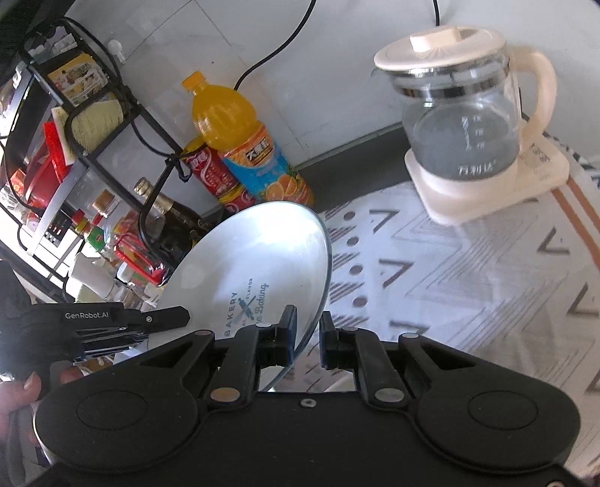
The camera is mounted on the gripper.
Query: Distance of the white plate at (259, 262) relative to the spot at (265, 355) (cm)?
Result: 11.7 cm
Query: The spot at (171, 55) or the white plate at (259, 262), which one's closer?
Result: the white plate at (259, 262)
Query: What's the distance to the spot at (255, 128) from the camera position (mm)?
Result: 361 mm
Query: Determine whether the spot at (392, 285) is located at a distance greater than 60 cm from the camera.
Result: no
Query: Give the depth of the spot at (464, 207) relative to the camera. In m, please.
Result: 0.298 m
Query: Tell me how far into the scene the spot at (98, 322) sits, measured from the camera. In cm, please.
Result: 15.3 cm
